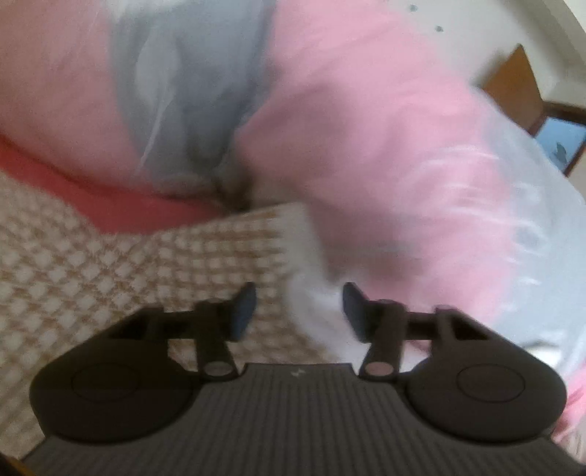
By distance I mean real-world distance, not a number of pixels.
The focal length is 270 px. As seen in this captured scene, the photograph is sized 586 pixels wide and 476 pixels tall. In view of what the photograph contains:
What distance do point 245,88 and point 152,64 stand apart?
0.059 m

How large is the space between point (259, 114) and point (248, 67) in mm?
30

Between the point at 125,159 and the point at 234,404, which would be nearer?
the point at 234,404

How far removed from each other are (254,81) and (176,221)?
10.8 centimetres

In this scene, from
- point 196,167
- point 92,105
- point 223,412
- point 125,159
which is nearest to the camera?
point 223,412

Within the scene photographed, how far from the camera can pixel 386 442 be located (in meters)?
0.037

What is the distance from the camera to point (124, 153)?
0.479 ft

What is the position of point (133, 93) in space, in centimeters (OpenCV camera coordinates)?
(-9.6, -8.0, 12.5)

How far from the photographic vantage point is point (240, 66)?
13.7cm

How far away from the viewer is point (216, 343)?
7.0cm

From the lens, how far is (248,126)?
155 millimetres

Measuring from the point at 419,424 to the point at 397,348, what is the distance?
1.12 inches

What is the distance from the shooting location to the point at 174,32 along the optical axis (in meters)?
0.113

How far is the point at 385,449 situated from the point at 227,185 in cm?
18.7

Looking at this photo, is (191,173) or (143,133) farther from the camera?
(191,173)

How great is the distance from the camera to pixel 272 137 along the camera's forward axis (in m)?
0.145

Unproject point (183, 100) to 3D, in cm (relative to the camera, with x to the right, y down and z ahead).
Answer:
(-6.9, -7.8, 14.2)

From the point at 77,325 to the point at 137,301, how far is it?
0.132 feet

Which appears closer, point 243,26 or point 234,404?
point 234,404

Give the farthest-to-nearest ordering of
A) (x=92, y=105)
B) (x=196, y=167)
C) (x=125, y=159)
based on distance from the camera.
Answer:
(x=196, y=167), (x=125, y=159), (x=92, y=105)

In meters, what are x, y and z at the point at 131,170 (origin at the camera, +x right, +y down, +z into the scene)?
(-0.111, -0.040, 0.157)

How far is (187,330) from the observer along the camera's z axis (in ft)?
0.273

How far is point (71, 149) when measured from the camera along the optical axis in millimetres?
129
